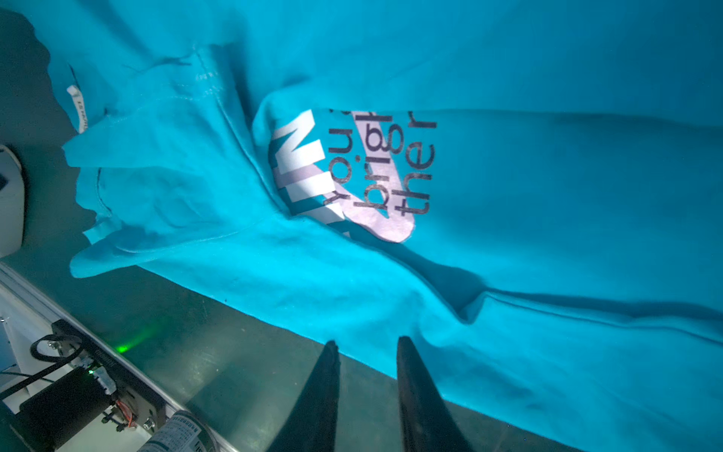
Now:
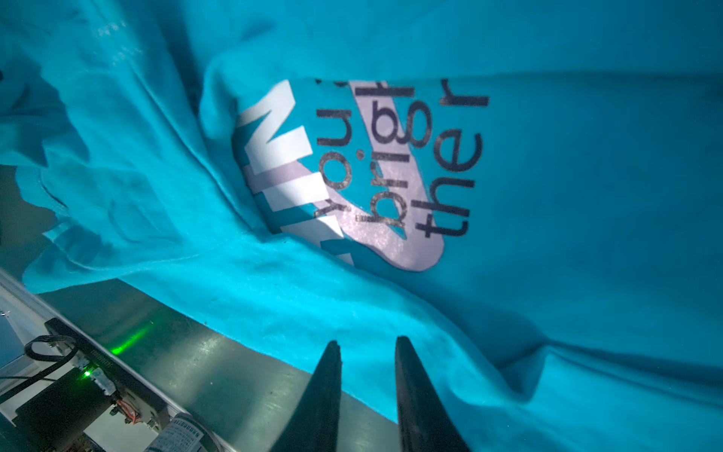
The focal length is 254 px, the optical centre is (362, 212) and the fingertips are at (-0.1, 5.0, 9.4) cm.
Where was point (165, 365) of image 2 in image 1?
[173, 357]
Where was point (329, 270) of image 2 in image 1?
[335, 241]
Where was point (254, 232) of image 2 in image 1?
[282, 212]
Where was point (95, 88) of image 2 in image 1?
[182, 108]
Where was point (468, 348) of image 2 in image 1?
[436, 299]
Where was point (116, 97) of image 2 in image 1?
[196, 115]
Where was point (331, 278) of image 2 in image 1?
[336, 248]
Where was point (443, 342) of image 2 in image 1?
[417, 295]
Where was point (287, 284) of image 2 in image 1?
[302, 255]
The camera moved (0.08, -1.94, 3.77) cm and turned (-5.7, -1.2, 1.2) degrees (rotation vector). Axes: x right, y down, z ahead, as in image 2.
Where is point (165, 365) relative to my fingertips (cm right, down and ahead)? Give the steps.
In image 1: (173, 357)
Lens distortion: small
With the camera's turn undone = (173, 357) rotated by (5.7, 1.2, -1.2) degrees = (193, 327)
Shift in y = 327 - 365 = -38 px
Pixels from centre = 327 - 212 = 115 px
Depth = (focal length × move down - pixels from centre × move ahead) / shift = (254 × (-1.94) - 115 × 3.77) / (-38) = (-492.76 - 433.55) / (-38) = -926.31 / (-38) = 24.4 cm
Right of the camera ≈ -19.0 cm
Down from the camera ≈ 13.8 cm
From the fingertips = (right, down, depth) - fingertips = (-19.0, 13.8, 24.4) - (-0.1, 5.0, 9.4) = (-18.9, 8.8, 15.0) cm
Between the fingers? no
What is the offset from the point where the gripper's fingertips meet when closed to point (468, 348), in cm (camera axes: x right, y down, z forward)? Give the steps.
In image 1: (436, 299)
Lens distortion: small
With the camera's turn undone = (436, 299) rotated by (5.7, 1.2, -1.2) degrees = (441, 270)
Shift in y = 270 - 348 = -78 px
Pixels from centre = 270 - 212 = 58 px
Depth = (focal length × move down - pixels from centre × move ahead) / shift = (254 × (-1.94) - 58 × 3.77) / (-78) = (-492.76 - 218.66) / (-78) = -711.42 / (-78) = 9.1 cm
Right of the camera ≈ 3.8 cm
Down from the camera ≈ 4.6 cm
From the fingertips = (right, down, depth) - fingertips = (3.8, 4.6, 9.1) - (-0.1, 5.0, 9.4) = (3.9, -0.4, -0.3) cm
Between the fingers? maybe
